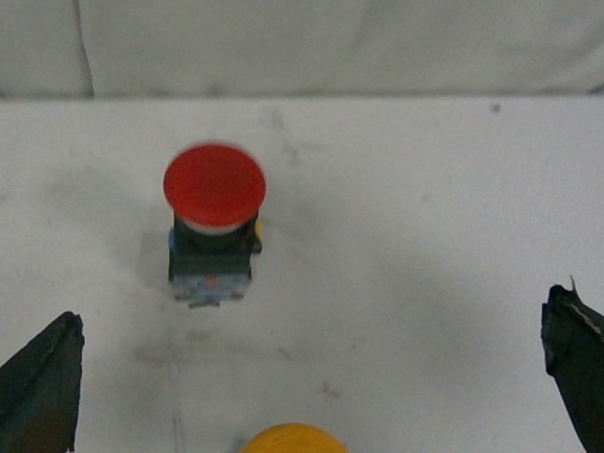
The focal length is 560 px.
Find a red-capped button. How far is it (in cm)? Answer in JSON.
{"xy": [213, 182], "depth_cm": 20.7}
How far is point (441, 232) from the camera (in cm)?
29.4
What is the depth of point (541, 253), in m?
0.293
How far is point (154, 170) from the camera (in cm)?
30.0
